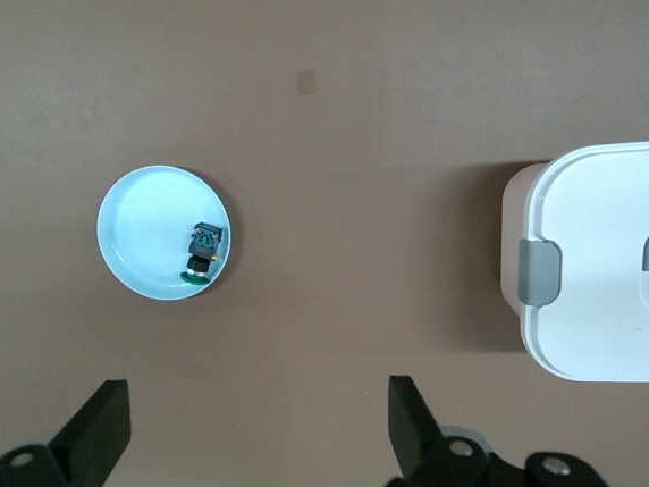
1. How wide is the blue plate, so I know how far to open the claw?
186 mm
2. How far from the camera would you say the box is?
It's roughly 420 mm from the lens.
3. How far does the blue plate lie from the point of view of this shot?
I'd say 608 mm.
